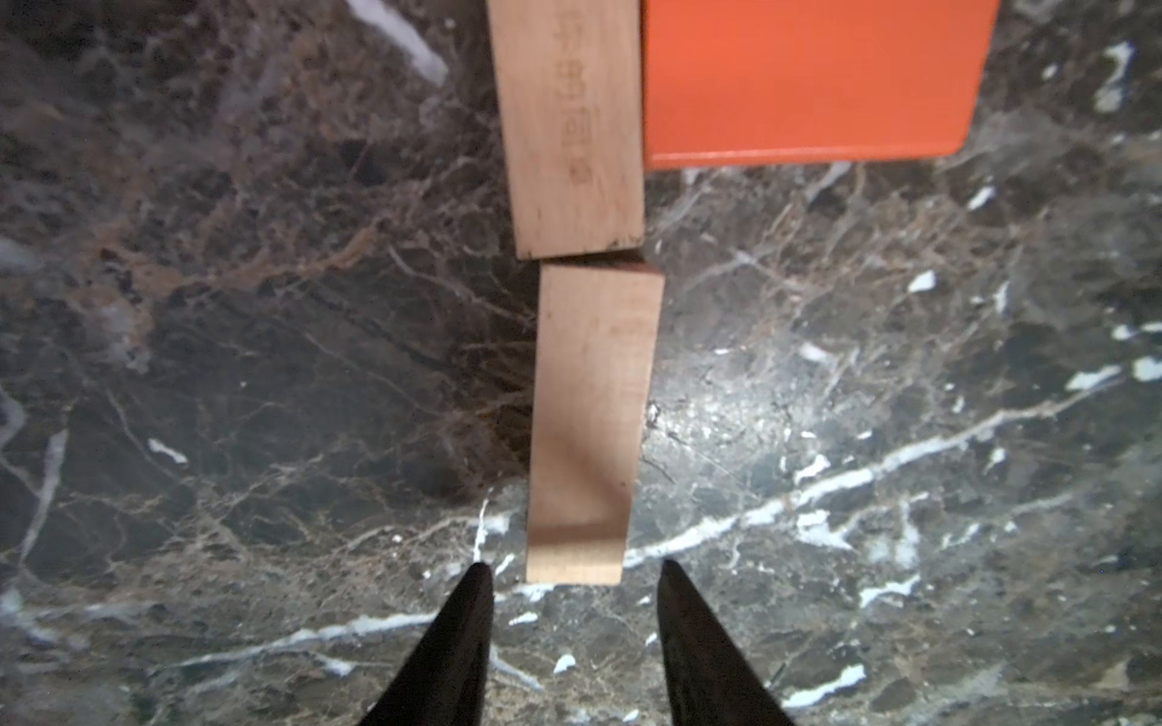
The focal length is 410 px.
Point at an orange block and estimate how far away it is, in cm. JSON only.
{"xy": [772, 79], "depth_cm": 7.1}
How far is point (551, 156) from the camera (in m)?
0.073
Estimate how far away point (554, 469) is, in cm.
9.3
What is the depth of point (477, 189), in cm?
8.7
